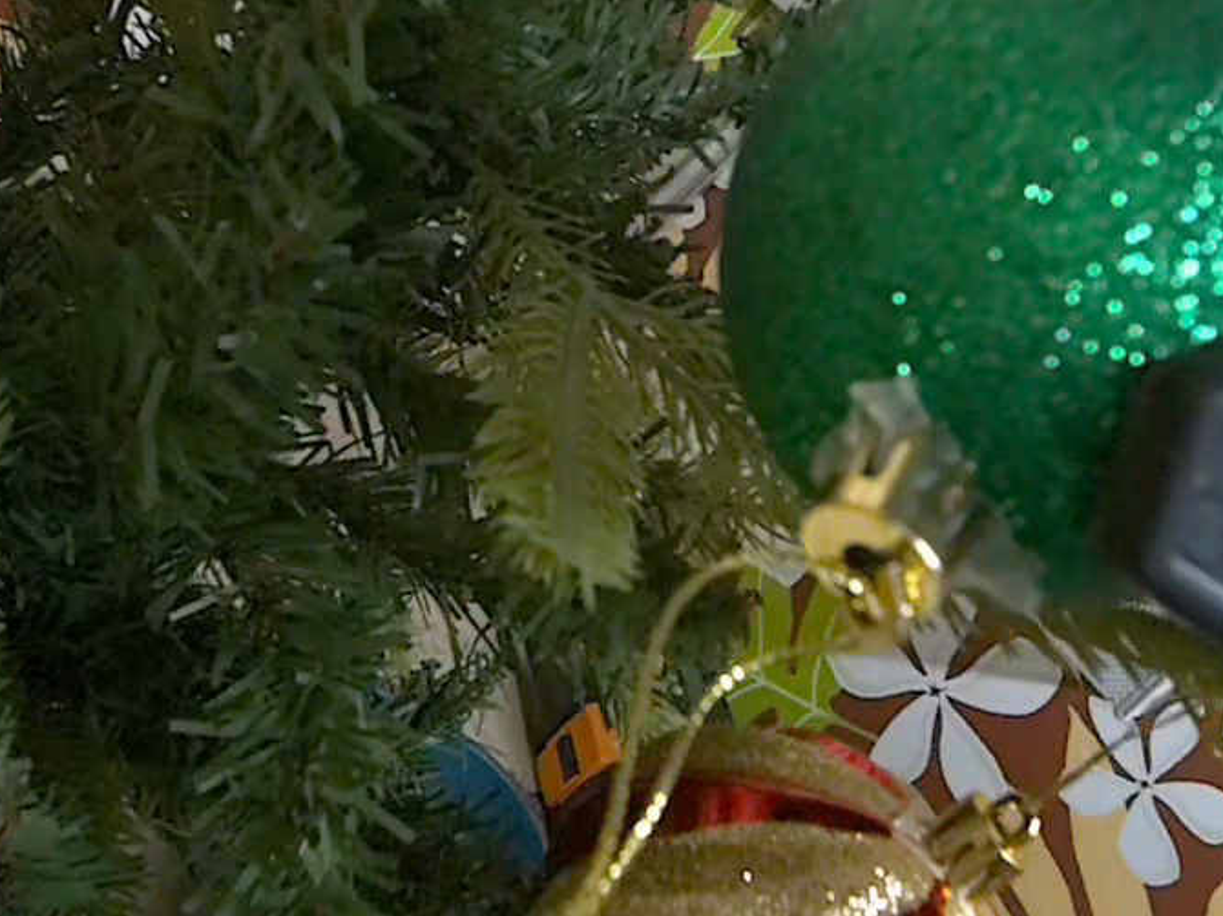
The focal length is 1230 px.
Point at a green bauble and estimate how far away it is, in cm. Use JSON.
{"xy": [1076, 161], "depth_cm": 8.8}
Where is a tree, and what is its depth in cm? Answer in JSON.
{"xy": [188, 405], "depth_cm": 17.7}
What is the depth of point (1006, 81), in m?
0.09
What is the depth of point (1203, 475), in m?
0.08
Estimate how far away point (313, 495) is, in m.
0.23
